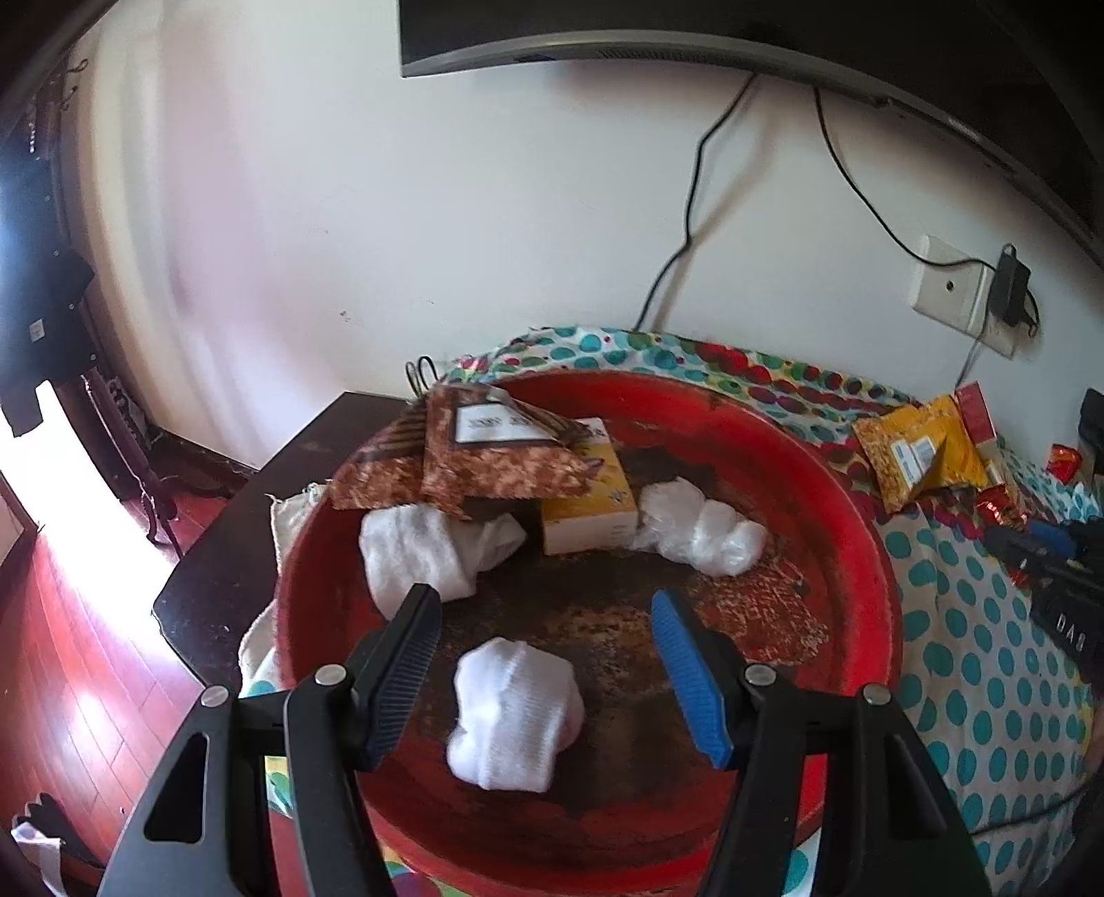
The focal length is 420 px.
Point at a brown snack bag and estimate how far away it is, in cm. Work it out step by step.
Position in the image: (488, 444)
Edge pixels: (426, 451), (571, 451)
Size in the image = 571 - 426 = 145 px
True size: about 6.1 cm
Distance from the camera = focal length * true size / size in the image = 420 * 6.1 / 145 = 17.7 cm
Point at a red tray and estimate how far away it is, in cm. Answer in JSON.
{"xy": [630, 811], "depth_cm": 13.3}
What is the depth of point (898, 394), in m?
0.35
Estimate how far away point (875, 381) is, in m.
0.36
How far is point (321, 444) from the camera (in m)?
0.56
